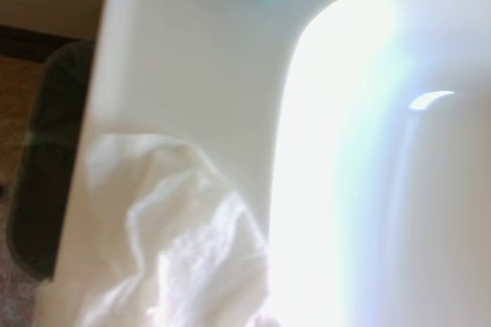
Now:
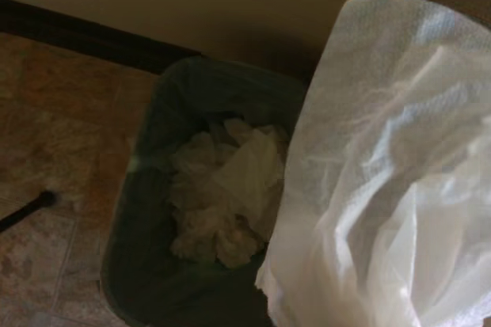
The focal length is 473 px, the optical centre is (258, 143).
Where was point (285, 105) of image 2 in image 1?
hidden
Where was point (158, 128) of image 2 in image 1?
[55, 106]
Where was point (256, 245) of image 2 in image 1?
hidden
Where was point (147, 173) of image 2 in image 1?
[48, 148]
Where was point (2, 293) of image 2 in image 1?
out of view
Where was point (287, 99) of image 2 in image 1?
hidden
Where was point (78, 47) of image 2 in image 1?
[16, 51]
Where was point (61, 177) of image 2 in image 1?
[6, 172]
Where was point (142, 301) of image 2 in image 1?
[47, 262]
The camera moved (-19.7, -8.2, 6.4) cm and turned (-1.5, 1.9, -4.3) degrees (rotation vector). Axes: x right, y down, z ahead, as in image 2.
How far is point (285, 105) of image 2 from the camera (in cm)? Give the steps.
In image 1: hidden, so can't triangulate
Depth ≈ 72.2 cm
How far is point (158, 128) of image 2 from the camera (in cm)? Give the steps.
In image 1: (55, 106)
Lens distortion: small
With the camera's turn undone = (55, 106) rotated by (1.5, -1.9, 4.3) degrees = (39, 77)
Shift in x = 39 − 158 = -119 px
Pixels from centre = 39 − 258 = -219 px
Depth = (focal length × move right − pixels from centre × move ahead) / shift = (473 × (-19.7) − (-219) × 6.4) / (-119) = (-9318.1 − (-1401.6)) / (-119) = -7916.5 / (-119) = 66.5 cm
